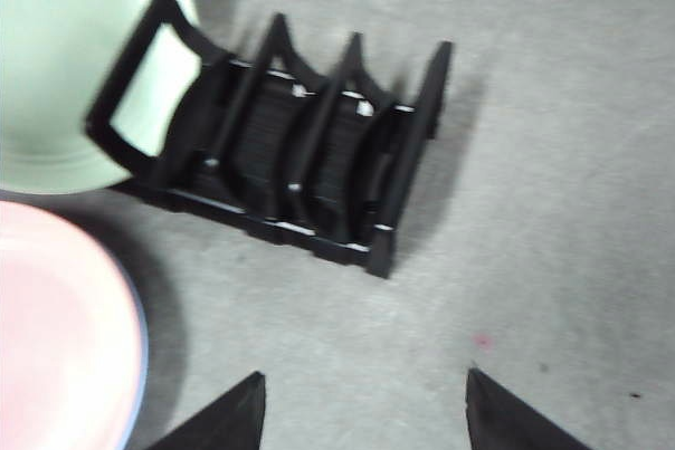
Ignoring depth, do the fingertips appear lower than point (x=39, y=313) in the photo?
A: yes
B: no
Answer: A
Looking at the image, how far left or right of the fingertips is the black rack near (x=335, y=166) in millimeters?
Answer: Left by 18 millimetres
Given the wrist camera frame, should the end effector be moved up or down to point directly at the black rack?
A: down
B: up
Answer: B
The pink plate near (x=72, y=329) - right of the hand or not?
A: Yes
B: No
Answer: B
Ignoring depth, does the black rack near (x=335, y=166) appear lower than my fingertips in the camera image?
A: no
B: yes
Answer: A
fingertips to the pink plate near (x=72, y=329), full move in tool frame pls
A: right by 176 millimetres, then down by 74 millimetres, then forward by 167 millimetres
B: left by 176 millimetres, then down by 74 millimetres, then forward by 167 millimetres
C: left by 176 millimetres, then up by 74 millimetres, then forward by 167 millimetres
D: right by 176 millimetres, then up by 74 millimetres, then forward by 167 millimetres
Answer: B
